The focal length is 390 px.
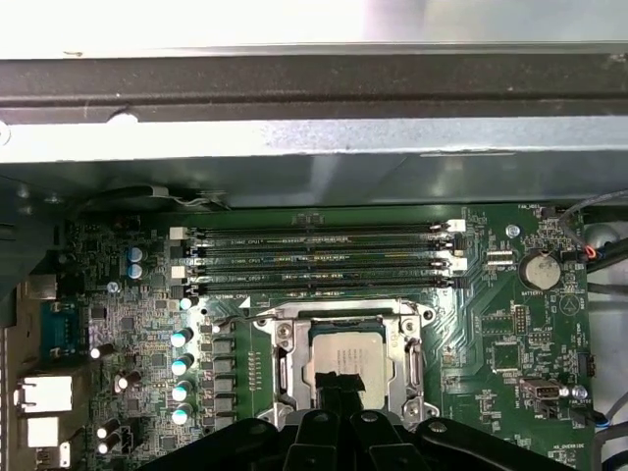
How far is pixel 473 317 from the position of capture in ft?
0.729

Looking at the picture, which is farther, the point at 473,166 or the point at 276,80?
the point at 473,166

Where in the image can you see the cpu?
(345,355)

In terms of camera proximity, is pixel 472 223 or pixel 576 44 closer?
pixel 472 223

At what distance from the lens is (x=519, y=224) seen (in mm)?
225

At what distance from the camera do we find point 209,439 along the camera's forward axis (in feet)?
0.336

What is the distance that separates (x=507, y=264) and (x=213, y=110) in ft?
0.672

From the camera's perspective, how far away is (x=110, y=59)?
70 mm

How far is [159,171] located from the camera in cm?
14.7

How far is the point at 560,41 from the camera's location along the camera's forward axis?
0.254 meters

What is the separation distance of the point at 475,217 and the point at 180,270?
0.167 m

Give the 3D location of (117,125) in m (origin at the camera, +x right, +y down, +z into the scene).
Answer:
(-0.036, -0.021, 0.071)

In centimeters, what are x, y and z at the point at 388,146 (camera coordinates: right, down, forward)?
(1.4, -1.8, 7.3)

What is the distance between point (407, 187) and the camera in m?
0.169

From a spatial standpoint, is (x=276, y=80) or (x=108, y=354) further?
(x=108, y=354)

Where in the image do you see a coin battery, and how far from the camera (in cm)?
(538, 271), 21.8 cm

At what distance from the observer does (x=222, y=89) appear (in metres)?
0.071

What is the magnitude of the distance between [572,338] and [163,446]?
0.793ft

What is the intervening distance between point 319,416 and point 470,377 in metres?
0.141
